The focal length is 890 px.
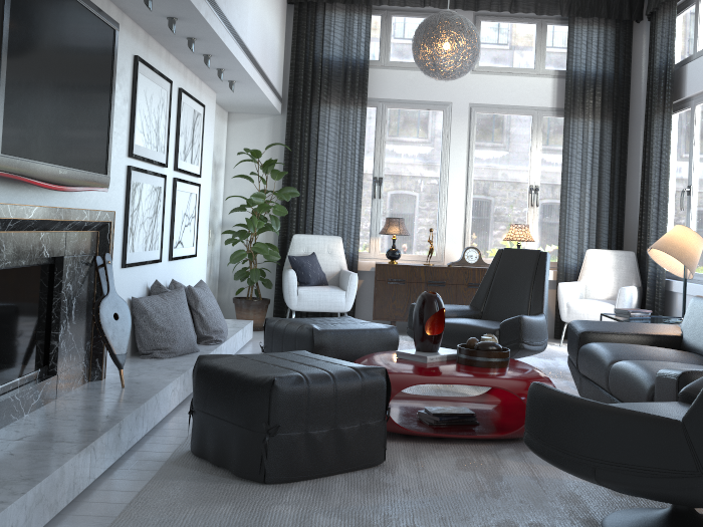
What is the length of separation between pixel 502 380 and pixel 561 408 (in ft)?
3.87

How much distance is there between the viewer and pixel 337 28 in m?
7.84

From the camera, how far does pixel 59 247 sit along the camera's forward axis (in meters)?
3.56

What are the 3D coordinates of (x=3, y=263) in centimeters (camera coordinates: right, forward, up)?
(-120, 313, 0)

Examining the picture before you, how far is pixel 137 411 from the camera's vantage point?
3.54 metres

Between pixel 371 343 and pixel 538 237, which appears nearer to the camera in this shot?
pixel 371 343

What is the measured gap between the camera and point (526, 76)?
7955mm

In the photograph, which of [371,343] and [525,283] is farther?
[525,283]

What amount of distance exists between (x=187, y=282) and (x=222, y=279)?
1.85 meters

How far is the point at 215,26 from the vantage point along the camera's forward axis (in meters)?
4.61

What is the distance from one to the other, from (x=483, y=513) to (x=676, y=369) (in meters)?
1.03

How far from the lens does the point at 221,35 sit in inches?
189

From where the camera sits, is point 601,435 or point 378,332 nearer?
point 601,435

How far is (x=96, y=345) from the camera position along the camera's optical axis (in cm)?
408

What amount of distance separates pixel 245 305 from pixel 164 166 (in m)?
2.39

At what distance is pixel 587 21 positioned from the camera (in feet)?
25.7

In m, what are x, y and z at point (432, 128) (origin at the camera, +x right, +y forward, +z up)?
(0.74, 8.01, 1.22)

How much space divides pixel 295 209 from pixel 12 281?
15.6 feet

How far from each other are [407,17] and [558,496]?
5.75m

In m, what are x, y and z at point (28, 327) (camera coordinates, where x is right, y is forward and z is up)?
(-1.21, 3.42, -0.24)

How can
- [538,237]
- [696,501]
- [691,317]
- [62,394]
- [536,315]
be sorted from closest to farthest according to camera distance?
[696,501] → [62,394] → [691,317] → [536,315] → [538,237]

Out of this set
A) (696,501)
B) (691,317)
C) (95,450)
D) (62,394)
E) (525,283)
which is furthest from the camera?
(525,283)

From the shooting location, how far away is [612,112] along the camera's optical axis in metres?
7.84
